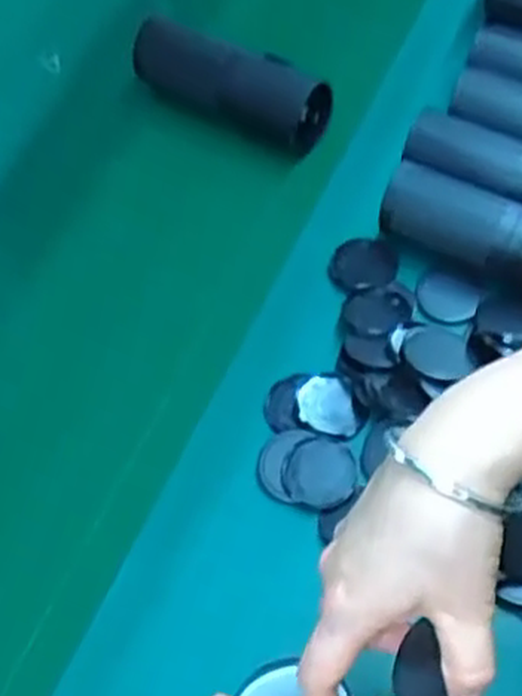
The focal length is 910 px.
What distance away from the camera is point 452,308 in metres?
0.675

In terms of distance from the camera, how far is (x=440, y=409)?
352mm

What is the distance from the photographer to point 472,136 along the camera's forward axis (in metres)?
0.710

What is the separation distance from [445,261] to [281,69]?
0.684 feet

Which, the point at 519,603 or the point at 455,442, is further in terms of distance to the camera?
the point at 519,603

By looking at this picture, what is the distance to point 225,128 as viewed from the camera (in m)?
0.810

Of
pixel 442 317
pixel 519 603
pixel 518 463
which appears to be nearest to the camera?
pixel 518 463

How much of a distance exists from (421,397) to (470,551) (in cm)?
26.7

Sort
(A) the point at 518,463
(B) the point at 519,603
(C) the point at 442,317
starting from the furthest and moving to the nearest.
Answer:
(C) the point at 442,317 > (B) the point at 519,603 > (A) the point at 518,463

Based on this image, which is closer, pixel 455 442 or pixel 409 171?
pixel 455 442

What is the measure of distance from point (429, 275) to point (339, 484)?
0.183 m

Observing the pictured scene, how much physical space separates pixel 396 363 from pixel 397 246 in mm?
131

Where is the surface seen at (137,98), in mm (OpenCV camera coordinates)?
(-100, -203, 837)

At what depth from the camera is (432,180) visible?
69.1 cm

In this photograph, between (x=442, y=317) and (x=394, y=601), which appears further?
(x=442, y=317)

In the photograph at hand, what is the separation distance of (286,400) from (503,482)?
320 millimetres

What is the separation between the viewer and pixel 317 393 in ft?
2.101

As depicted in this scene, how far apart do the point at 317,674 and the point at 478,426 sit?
0.125 metres

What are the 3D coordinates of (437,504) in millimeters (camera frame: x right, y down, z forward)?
(66, 58, 330)

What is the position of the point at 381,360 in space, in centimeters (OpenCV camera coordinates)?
(8.2, 0.9, 62.1)

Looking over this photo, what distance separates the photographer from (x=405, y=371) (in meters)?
0.610

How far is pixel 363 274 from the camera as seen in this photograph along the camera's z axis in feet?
2.285

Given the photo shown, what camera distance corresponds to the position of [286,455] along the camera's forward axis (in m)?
0.610
